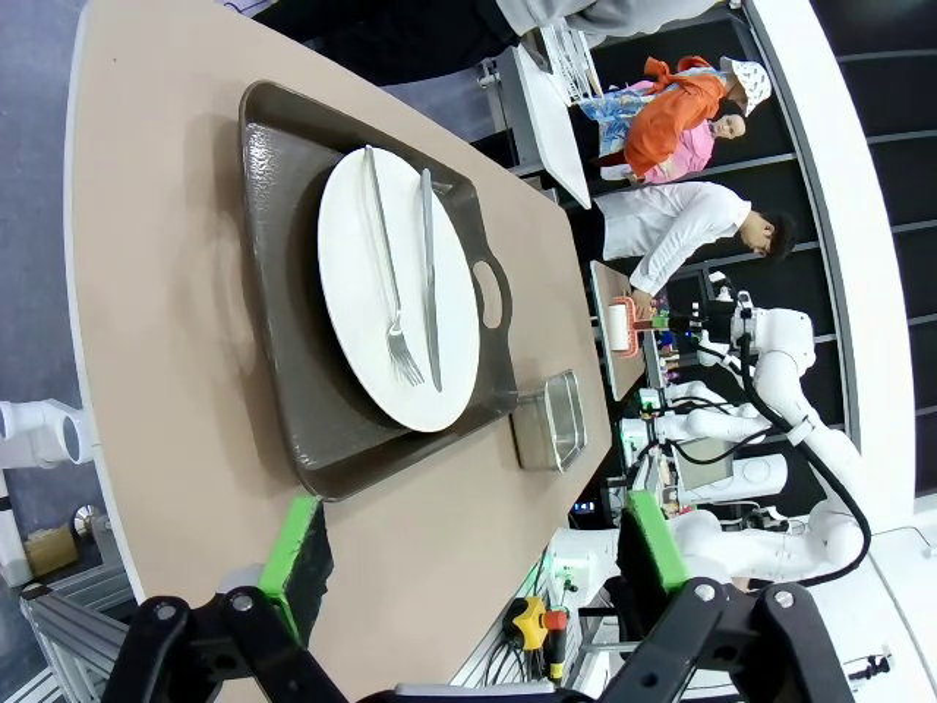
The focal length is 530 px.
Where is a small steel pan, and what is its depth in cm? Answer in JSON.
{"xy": [549, 425], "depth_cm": 65.4}
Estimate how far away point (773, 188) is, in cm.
365.4
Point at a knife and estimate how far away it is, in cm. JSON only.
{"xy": [429, 286], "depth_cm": 50.5}
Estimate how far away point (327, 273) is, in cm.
36.2
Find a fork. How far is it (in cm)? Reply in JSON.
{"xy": [398, 343], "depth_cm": 44.4}
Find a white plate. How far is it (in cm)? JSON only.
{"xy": [344, 293], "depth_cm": 38.2}
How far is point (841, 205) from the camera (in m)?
3.359
